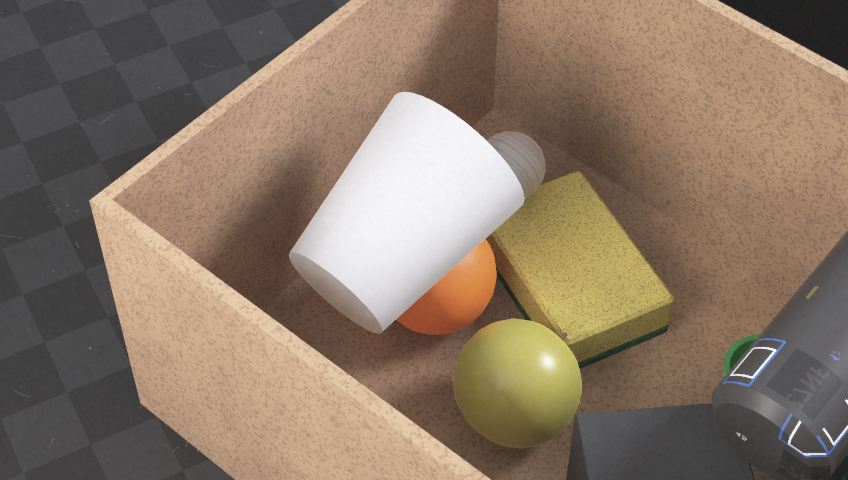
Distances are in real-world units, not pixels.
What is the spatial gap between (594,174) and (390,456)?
13.26 inches

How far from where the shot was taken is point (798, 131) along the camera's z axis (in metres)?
0.824

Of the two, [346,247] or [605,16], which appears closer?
[346,247]

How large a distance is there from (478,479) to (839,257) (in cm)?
21.3

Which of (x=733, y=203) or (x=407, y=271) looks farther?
(x=733, y=203)

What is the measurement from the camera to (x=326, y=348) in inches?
34.80

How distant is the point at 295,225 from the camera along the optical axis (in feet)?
2.887

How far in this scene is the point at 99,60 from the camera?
102.9 cm

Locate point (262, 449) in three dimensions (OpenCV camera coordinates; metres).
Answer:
(-0.079, 0.102, 0.779)

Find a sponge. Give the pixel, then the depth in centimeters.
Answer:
[579,271], 87.8 centimeters

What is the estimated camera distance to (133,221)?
725mm

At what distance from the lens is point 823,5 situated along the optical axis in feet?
4.937

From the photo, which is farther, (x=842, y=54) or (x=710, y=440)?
(x=842, y=54)

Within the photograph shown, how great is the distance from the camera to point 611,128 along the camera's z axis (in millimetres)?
929

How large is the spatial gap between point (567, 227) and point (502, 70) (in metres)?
0.123

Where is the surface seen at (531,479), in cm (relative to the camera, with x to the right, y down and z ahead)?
(5.6, 12.5, 83.2)

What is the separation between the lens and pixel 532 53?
0.937m

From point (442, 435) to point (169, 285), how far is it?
19.3cm
